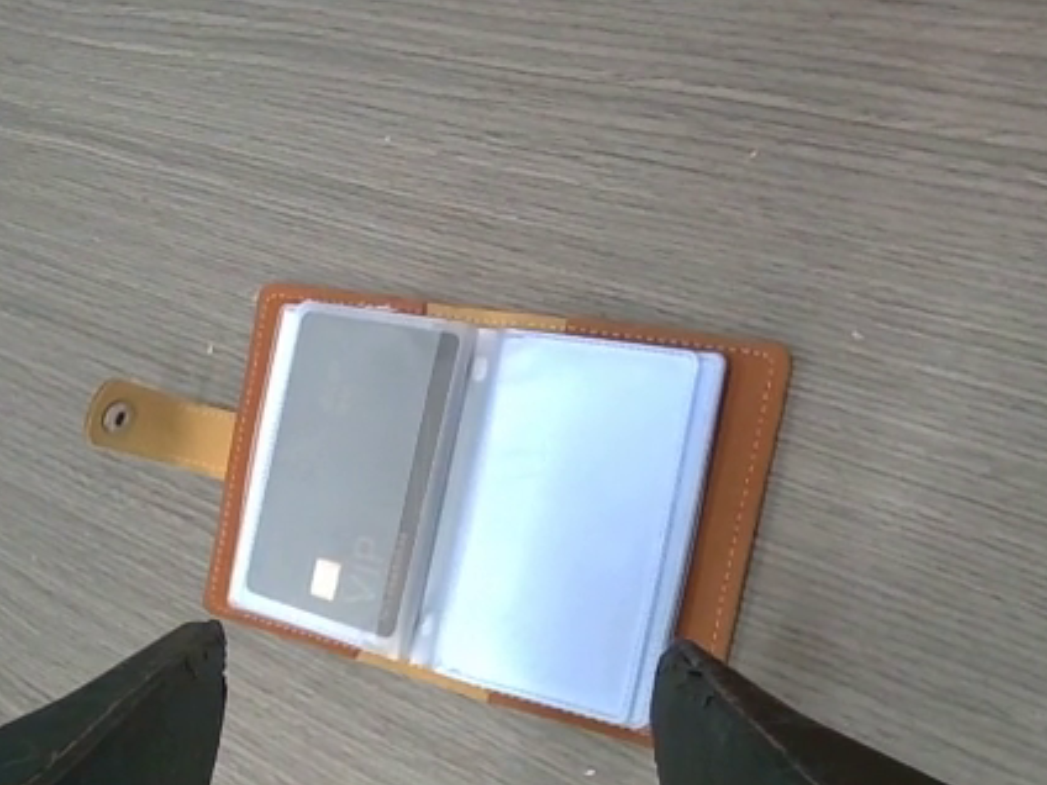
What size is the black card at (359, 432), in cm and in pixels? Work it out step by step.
True size ≈ 8.5 cm
Endpoints: (324, 617), (381, 321)
Apparent size = √((381 - 324)² + (617 - 321)²) = 301 px
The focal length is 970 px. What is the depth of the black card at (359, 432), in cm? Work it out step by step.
Depth = focal length × true size / apparent size = 970 × 8.5 / 301 = 27.4 cm
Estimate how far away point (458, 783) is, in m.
0.268
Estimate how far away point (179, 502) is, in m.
0.312
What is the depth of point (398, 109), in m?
0.282
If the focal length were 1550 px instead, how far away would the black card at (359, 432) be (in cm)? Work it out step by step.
Depth = focal length × true size / apparent size = 1550 × 8.5 / 301 = 43.8 cm
